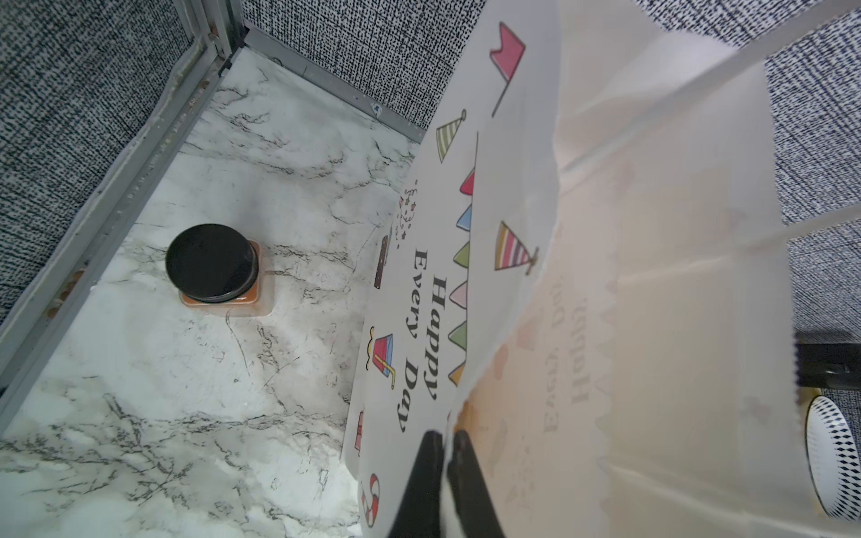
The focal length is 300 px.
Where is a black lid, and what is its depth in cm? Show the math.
Pixel: (210, 260)
Opposite edges: (211, 223), (211, 302)
Apparent size = 302 - 223 = 79 px
Real size ≈ 4.3 cm
Depth = focal length × real size / apparent size = 300 × 4.3 / 79 = 16.3 cm
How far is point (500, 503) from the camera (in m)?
0.121
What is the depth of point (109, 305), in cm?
23.0
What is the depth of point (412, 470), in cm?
7.7
